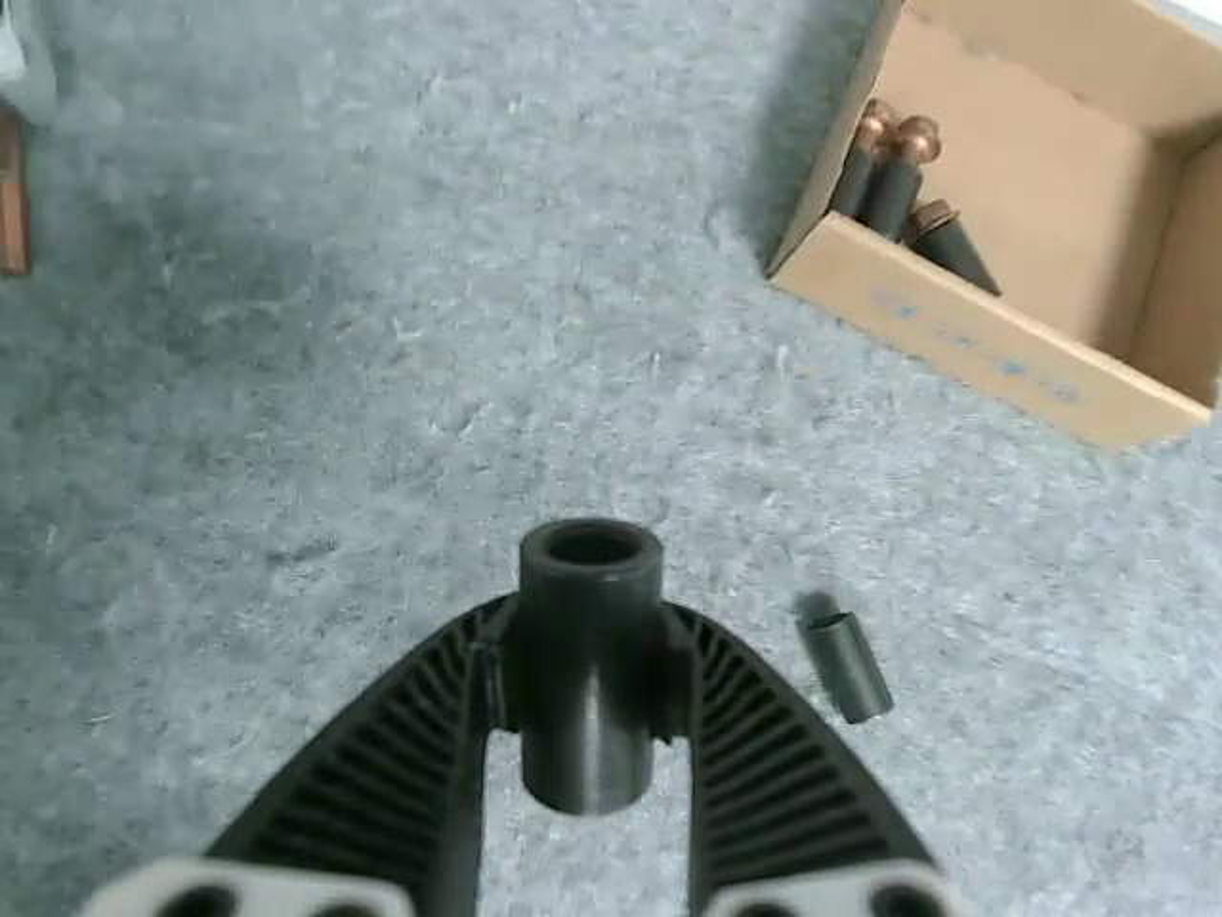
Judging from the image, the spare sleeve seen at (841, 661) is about 1.8 inches long.
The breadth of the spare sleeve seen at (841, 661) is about 0.8 inches.
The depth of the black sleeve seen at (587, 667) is 4.4 inches.
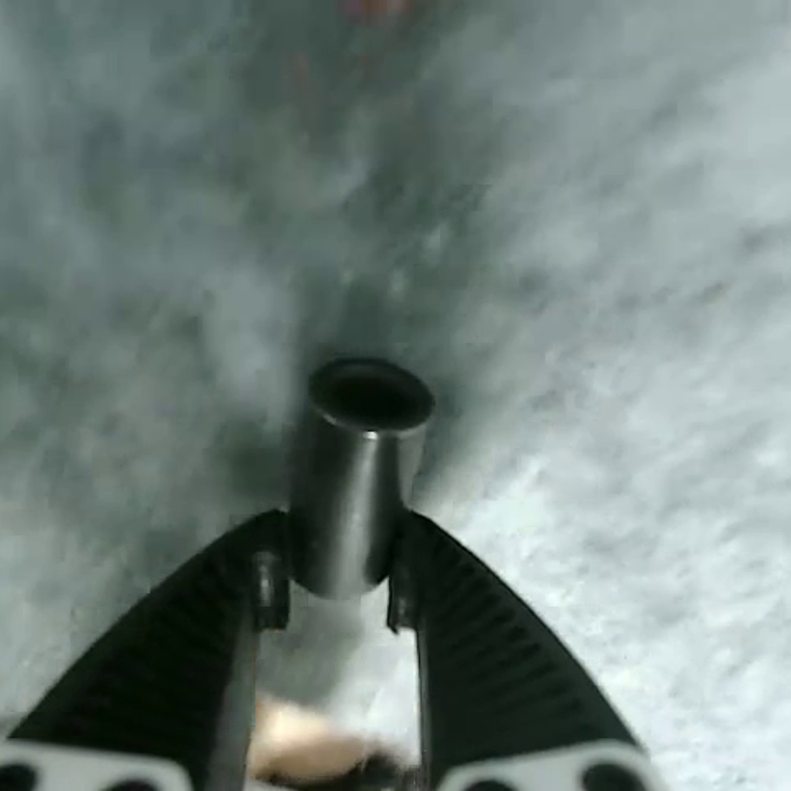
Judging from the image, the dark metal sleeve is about 1.5 inches long.
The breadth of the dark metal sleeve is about 0.7 inches.
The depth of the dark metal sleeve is 3.9 inches.
